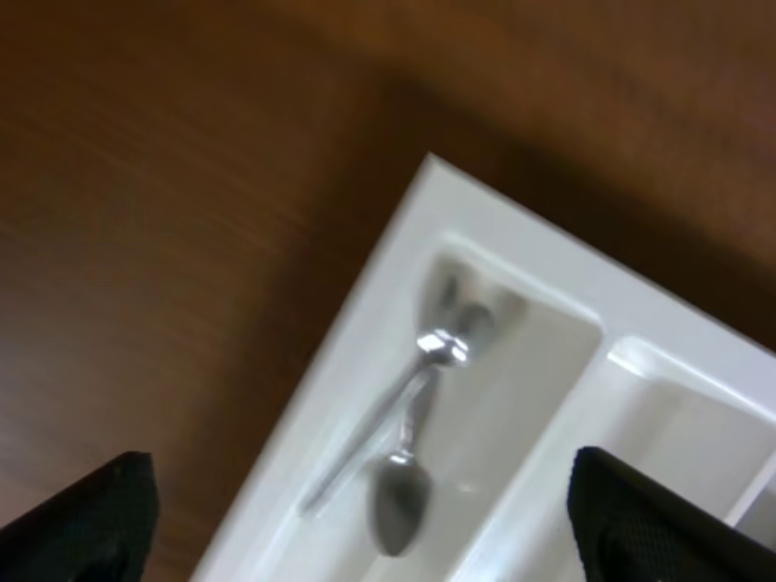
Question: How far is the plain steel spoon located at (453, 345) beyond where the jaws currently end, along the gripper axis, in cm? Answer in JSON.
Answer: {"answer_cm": 14.7}

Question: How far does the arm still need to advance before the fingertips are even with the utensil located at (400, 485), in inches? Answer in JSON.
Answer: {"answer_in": 4.9}

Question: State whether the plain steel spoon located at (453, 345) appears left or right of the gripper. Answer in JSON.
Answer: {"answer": "right"}

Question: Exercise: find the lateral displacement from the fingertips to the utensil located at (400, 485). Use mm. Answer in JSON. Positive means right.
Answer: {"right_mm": 17}

